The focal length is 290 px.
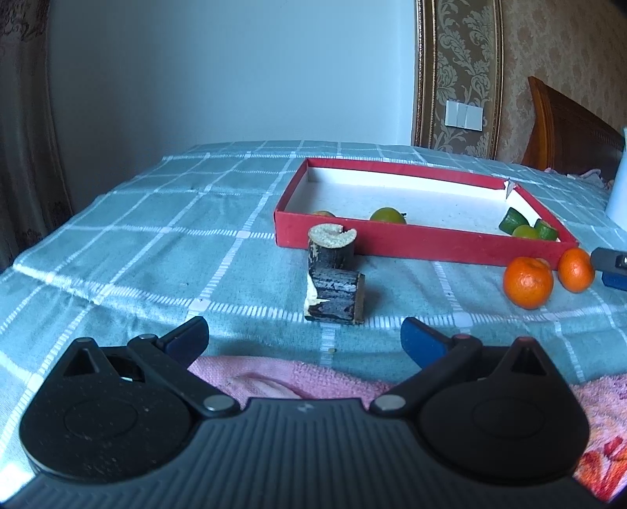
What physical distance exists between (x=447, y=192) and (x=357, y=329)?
0.298m

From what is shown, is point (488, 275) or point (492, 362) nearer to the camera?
point (492, 362)

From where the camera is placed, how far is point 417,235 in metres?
0.227

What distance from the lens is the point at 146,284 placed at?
213 millimetres

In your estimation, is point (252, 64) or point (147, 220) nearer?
point (147, 220)

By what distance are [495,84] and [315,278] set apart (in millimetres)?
1139

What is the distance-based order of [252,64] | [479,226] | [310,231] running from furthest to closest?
1. [252,64]
2. [479,226]
3. [310,231]

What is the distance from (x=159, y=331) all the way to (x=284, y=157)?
0.446 m

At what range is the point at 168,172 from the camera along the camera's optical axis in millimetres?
492

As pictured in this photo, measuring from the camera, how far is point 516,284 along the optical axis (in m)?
0.181

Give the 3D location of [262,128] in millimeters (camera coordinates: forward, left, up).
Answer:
(861, 134, 383)

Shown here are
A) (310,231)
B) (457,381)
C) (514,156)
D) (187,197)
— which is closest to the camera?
(457,381)

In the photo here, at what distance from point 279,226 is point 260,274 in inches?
1.78

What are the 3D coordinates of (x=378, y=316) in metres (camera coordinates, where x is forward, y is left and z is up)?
(0.188, -0.050, -0.044)

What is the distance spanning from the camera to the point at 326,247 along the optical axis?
0.205 metres

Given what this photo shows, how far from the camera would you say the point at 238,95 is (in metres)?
0.796

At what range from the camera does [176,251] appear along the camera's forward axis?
0.256m

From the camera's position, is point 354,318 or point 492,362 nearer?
point 492,362

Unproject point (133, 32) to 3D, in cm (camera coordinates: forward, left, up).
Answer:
(61.2, 54.7, 69.4)

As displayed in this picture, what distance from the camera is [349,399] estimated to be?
0.063 metres

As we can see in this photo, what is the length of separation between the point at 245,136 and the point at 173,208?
60.7cm

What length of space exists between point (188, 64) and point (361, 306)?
0.901 meters

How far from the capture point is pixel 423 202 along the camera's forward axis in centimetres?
34.9
